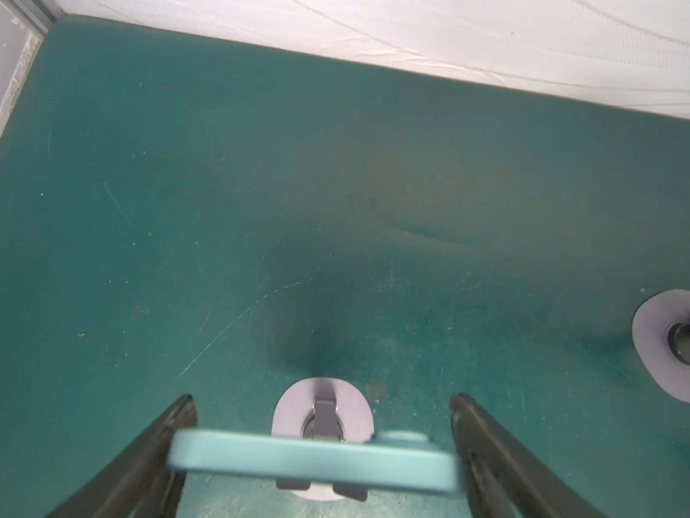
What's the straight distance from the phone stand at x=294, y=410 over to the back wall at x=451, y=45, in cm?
Roughly 34.9 centimeters.
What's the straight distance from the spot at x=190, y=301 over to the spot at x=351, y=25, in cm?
Roughly 29.4 centimeters.
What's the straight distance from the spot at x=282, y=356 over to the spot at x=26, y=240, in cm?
Roughly 26.6 centimeters.
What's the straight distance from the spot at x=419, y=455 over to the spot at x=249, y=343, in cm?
Roughly 21.0 centimeters.
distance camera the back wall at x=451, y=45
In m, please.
Depth: 0.290 meters.
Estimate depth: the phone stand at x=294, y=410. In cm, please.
About 24.0 centimeters.
